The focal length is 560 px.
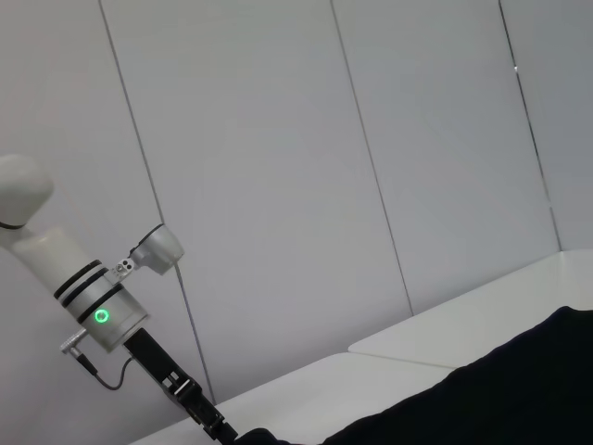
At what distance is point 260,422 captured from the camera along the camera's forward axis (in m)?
0.673

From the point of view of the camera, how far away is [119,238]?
0.821m

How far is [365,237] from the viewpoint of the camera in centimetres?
100.3

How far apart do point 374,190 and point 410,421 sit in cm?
53.7

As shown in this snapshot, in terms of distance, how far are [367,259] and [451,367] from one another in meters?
0.341

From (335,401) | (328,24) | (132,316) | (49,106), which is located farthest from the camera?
(328,24)

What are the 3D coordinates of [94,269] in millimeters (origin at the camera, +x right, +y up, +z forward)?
(-198, -43, 538)

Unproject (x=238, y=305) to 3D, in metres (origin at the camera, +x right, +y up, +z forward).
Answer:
(-0.100, -0.128, 0.887)

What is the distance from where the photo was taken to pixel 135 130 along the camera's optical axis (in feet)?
2.788

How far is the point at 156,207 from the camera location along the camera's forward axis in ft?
2.792

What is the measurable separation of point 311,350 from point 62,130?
0.511 m

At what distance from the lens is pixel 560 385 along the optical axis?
1.790ft

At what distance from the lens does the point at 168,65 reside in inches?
34.70

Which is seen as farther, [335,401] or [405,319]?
[405,319]

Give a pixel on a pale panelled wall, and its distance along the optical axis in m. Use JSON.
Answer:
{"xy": [278, 186], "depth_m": 0.940}

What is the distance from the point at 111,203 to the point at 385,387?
46.4 cm

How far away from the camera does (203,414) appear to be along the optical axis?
54.6 cm

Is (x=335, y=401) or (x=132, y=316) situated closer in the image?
(x=132, y=316)
